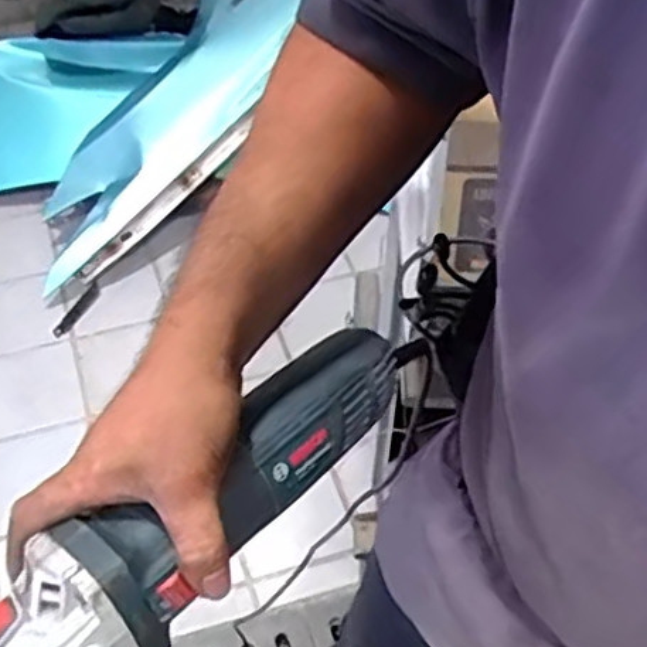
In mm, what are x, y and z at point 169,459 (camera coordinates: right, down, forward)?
(-69, 61, 378)

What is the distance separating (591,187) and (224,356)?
188 mm

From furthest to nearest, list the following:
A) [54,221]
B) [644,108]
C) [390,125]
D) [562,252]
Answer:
1. [54,221]
2. [390,125]
3. [562,252]
4. [644,108]

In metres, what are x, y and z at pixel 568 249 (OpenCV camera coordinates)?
(0.082, -0.024, 0.295)

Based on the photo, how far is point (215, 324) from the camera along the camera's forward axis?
15.62 inches

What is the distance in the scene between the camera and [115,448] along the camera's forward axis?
0.385 meters

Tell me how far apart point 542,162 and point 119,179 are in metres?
1.669

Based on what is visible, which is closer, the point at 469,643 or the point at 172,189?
the point at 469,643

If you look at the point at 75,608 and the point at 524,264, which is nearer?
the point at 524,264

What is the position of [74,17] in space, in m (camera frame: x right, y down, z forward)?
(-0.571, -0.698, 1.974)

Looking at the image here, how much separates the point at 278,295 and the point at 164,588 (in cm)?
14.9

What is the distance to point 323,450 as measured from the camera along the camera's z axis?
0.451m

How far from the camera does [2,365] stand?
67.57 inches

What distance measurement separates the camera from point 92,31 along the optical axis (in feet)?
6.825

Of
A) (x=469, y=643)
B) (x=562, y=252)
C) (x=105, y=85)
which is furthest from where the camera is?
(x=105, y=85)

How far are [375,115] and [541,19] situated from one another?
172 mm

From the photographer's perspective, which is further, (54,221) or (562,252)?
(54,221)

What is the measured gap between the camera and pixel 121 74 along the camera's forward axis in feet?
7.165

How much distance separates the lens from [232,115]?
2.067 metres

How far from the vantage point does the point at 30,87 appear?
205.5 cm

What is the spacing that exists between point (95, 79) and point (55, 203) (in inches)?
17.16

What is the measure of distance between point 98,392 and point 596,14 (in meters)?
1.604

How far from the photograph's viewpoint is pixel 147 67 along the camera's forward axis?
224.2 centimetres
